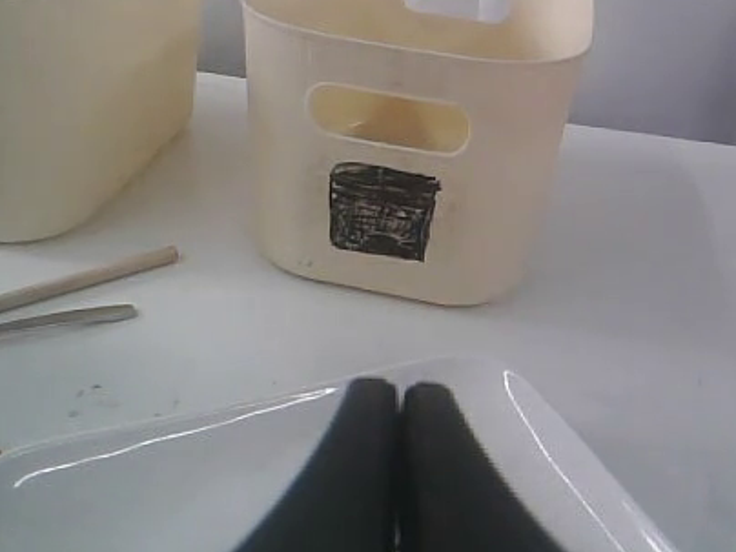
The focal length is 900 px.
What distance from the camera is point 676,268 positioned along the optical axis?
1.786ft

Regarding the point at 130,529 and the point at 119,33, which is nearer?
the point at 130,529

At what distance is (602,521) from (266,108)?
0.245 meters

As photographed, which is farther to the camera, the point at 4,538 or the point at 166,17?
the point at 166,17

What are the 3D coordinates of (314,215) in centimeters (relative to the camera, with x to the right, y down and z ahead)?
(-2.8, -3.2, 47.5)

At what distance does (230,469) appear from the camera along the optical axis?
38.3 centimetres

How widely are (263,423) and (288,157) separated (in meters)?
0.136

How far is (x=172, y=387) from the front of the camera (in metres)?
0.427

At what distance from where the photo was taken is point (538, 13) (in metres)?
0.591

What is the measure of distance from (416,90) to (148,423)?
0.607ft

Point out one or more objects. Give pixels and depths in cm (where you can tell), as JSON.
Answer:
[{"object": "triangle bin", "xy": [0, 75], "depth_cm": 44.3}, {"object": "white plate", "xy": [148, 529], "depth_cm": 35.6}, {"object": "square bin", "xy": [421, 113]}]

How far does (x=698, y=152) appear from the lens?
699 mm

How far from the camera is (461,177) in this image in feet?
1.423

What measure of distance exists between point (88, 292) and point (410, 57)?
0.220 meters

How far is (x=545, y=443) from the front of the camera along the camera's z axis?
0.404 m

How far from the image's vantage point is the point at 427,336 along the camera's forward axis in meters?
0.473

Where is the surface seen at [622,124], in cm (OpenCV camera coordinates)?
(22.4, -13.3, 77.8)

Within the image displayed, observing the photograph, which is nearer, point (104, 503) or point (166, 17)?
point (104, 503)
